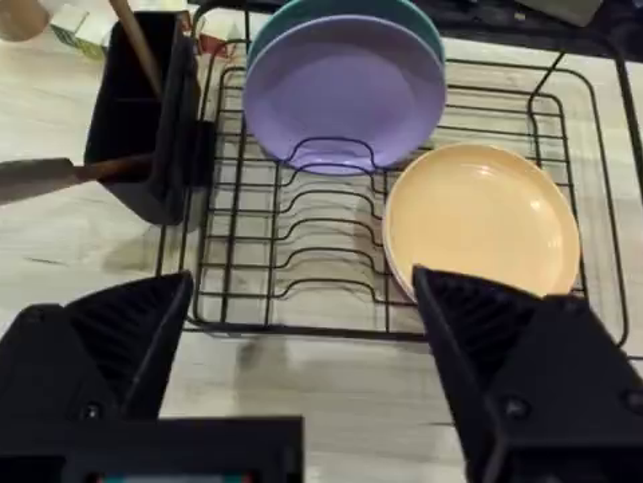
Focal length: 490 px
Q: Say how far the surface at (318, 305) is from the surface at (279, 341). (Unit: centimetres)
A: 5.0 centimetres
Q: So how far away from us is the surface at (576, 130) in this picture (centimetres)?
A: 55.6 centimetres
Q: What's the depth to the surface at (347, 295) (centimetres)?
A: 47.0 centimetres
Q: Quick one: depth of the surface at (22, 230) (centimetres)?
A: 45.2 centimetres
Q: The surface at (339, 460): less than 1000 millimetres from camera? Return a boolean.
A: true
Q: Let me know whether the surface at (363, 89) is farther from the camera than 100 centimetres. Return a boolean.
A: false
